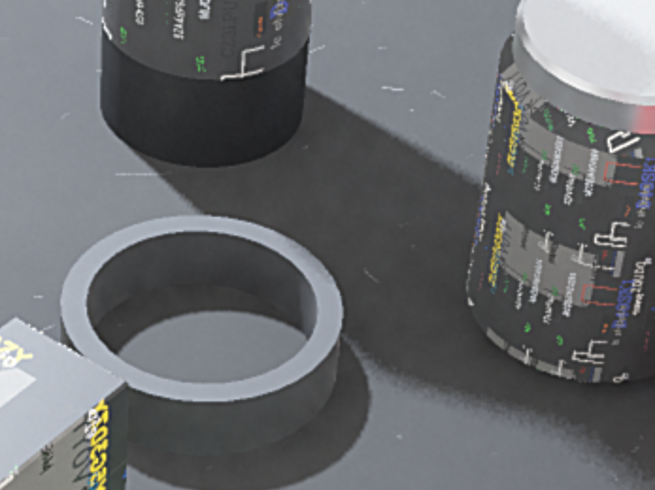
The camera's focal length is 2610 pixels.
* **deeper object, the surface at [78, 349] vs the surface at [12, 106]:** the surface at [12, 106]
* **direct distance the surface at [495, 261]–the jar seen at [612, 170]:** 2.7 in
* **the jar seen at [612, 170] range from camera:** 32.1 in
